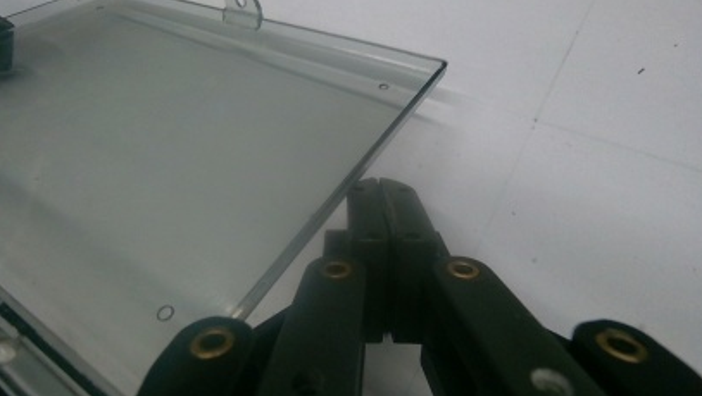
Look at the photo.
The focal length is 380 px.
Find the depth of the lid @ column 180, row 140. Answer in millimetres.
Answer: 140 millimetres
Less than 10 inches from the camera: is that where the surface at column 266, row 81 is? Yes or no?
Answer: Yes
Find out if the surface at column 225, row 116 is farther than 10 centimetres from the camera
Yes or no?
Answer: Yes
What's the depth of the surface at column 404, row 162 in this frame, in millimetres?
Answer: 128 millimetres
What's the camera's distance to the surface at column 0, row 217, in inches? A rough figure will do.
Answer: 5 inches
